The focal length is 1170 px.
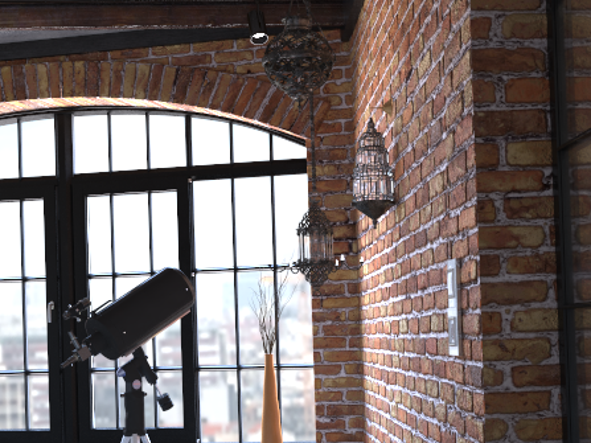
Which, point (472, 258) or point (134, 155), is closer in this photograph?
point (472, 258)

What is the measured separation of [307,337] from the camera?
44.0 m

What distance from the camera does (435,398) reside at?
3.50 metres

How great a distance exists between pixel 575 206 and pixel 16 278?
174 inches

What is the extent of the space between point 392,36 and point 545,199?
5.22 ft

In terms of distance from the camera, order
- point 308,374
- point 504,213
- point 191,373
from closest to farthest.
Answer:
point 504,213 < point 191,373 < point 308,374

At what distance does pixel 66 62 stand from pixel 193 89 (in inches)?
28.4

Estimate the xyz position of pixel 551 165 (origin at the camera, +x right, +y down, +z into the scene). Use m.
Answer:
(0.62, -0.13, 2.84)

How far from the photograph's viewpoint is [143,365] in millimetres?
5194

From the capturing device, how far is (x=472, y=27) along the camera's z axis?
286cm

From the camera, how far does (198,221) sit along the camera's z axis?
44571mm

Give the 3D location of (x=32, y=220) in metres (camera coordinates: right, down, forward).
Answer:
(-9.77, -0.02, 43.99)

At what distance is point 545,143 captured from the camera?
9.33 ft

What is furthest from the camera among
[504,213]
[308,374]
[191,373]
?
[308,374]

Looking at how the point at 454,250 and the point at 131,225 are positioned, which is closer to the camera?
the point at 454,250

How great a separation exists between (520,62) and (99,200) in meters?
42.3

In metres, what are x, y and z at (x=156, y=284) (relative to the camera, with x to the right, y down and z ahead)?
(-0.62, 0.28, 5.22)

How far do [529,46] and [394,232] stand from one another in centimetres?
154

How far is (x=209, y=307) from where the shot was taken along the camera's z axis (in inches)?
1743

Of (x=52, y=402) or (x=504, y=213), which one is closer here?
(x=504, y=213)

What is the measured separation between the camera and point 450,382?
3.25 meters

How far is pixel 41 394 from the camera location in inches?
1709

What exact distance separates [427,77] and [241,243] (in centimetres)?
4101
